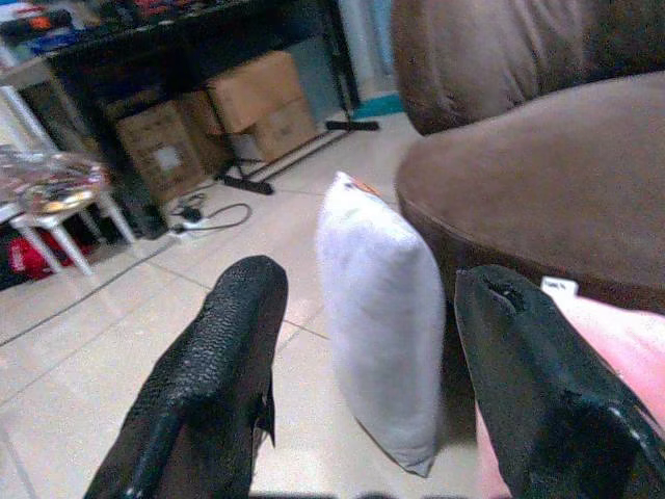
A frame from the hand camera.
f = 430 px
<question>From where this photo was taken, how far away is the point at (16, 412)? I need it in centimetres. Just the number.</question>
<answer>102.1</answer>
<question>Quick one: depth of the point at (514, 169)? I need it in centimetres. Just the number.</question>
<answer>50.0</answer>
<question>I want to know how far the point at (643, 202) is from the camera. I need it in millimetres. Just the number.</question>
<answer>394</answer>
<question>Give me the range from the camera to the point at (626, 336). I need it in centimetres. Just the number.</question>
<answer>33.8</answer>
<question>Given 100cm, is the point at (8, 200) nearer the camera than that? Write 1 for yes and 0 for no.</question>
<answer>0</answer>
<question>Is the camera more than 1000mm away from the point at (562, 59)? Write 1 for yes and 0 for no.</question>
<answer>0</answer>
